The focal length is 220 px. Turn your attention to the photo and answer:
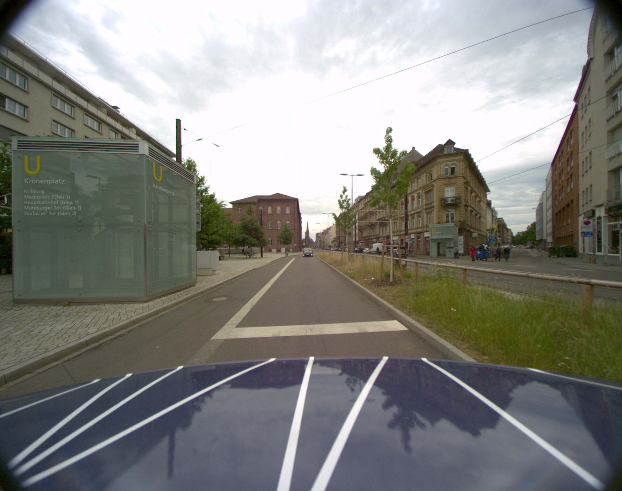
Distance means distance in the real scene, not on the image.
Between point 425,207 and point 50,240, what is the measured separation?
41.7m

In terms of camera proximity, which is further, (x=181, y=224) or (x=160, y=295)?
(x=181, y=224)

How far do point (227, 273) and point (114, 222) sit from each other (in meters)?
8.30

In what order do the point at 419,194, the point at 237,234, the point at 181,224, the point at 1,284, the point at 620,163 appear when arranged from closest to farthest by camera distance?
the point at 181,224, the point at 1,284, the point at 620,163, the point at 237,234, the point at 419,194

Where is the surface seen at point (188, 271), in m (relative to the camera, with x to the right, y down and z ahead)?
(-4.62, 0.88, 8.13)

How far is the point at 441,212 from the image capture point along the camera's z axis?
33.4 m

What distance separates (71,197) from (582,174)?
3812 centimetres

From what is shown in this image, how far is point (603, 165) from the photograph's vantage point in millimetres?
16542

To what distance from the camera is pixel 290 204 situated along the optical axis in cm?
6819

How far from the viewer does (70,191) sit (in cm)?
569

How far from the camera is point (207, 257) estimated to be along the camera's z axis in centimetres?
1201

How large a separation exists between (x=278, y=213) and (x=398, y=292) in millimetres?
64197

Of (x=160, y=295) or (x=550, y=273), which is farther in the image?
(x=550, y=273)

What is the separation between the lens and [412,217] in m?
42.3

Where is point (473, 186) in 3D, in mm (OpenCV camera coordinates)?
(30083, -11440, 40711)

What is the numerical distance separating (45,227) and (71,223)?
655 mm

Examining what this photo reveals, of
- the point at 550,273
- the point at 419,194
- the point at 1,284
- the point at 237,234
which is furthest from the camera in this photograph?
the point at 419,194

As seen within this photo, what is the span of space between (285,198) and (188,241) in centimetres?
6098

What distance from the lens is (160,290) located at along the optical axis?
257 inches

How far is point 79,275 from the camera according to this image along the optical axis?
18.8ft

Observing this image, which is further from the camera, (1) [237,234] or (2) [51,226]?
(1) [237,234]

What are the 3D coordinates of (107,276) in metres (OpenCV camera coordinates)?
(-5.42, 0.75, 5.78)

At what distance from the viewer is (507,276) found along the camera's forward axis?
11.5 m
